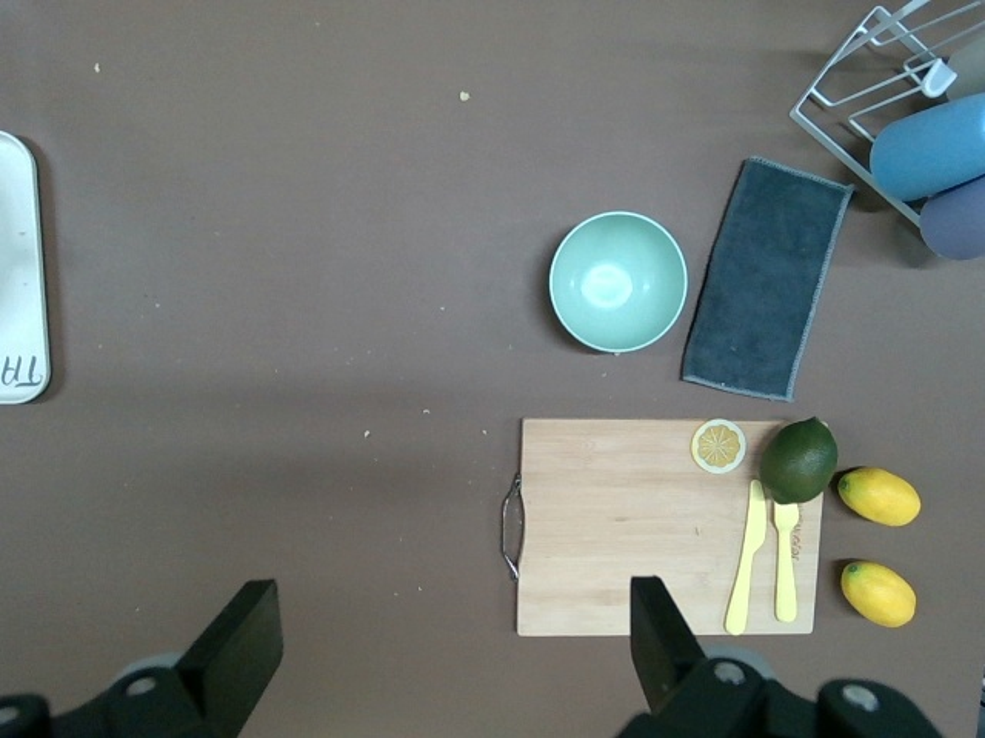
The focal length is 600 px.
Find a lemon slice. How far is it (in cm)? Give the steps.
Location: (716, 445)
Edges: (691, 445), (745, 445)
Span in the image = 745 − 691 = 54 px
Actual span ≈ 5.8 cm
Distance = focal length × actual span / span in the image = 600 × 5.8 / 54 = 64.4 cm
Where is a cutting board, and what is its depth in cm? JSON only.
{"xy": [621, 506], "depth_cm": 62.9}
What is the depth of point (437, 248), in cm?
60.9
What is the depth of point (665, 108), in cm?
60.6
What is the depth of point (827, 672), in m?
0.669
